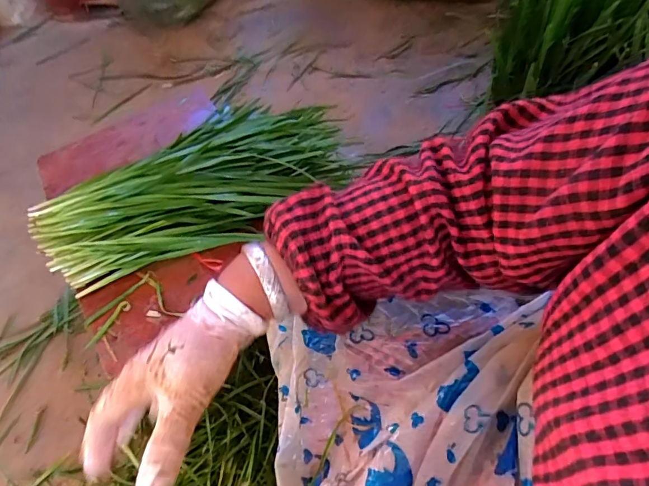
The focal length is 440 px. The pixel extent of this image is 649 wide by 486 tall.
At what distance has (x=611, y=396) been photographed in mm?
199

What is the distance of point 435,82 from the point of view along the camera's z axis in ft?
4.891

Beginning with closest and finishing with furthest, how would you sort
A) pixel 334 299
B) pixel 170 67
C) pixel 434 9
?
pixel 334 299 → pixel 170 67 → pixel 434 9

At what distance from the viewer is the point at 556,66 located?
792 mm

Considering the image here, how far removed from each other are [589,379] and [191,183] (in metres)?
0.538

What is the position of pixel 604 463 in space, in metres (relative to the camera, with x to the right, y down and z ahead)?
(0.124, 0.098, 0.193)

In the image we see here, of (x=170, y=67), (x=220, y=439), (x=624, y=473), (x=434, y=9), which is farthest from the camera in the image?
(x=434, y=9)

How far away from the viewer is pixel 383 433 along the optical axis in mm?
424

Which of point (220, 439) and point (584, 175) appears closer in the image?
point (584, 175)

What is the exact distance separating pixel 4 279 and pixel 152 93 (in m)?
0.801

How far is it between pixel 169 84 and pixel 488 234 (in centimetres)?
149.2

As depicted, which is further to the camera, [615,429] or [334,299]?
[334,299]

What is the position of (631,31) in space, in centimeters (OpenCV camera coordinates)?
(49.2, -33.9, 69.7)

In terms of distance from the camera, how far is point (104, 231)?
1.922 feet

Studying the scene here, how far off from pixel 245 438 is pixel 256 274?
0.574 metres

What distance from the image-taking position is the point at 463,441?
33.8cm

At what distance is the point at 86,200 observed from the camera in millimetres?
589

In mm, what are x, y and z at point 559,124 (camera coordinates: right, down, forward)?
(136, -68, 251)

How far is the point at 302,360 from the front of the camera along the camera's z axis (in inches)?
18.73

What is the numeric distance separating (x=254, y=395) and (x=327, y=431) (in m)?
0.365

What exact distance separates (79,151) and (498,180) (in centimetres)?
76.0

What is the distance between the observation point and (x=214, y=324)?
0.942 ft

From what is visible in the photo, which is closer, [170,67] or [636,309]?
[636,309]
